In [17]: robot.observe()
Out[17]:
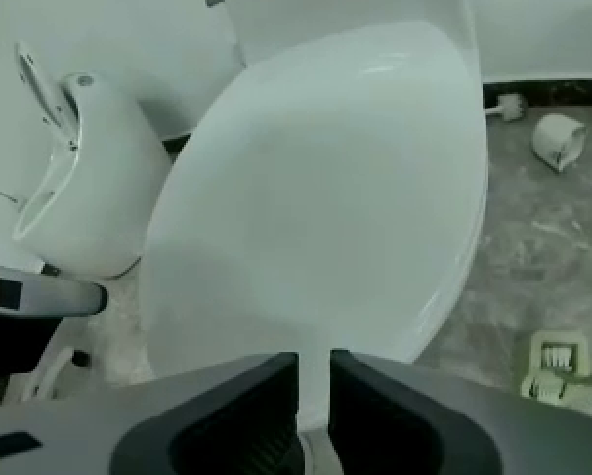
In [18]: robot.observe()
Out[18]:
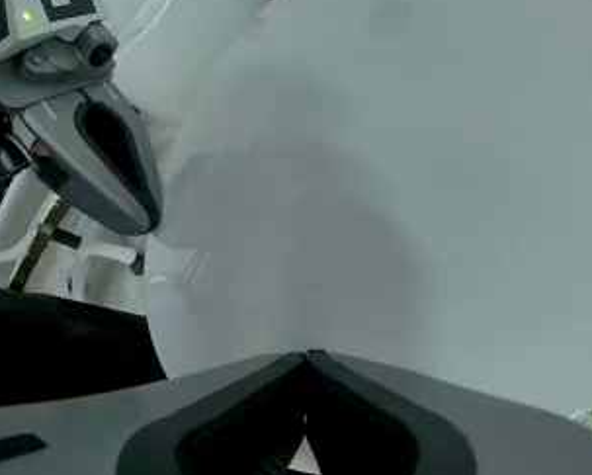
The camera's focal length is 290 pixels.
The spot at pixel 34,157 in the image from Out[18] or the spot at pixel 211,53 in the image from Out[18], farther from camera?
The spot at pixel 211,53 in the image from Out[18]
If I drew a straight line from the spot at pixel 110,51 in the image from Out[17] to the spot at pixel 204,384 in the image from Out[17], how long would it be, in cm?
135.9 cm
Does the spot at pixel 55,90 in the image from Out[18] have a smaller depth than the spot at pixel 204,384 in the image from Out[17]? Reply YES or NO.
NO
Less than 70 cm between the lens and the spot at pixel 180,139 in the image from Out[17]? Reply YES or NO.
NO
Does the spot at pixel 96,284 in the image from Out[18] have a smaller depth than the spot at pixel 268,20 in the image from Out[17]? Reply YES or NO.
NO
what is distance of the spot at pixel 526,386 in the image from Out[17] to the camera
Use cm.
36.2 cm
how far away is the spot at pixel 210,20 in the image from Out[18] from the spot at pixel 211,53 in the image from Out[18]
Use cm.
10.4 cm
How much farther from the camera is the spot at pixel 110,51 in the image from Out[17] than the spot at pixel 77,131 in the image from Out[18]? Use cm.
79.8 cm
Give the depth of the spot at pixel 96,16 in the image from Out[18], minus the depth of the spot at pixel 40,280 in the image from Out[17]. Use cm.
-3.2 cm
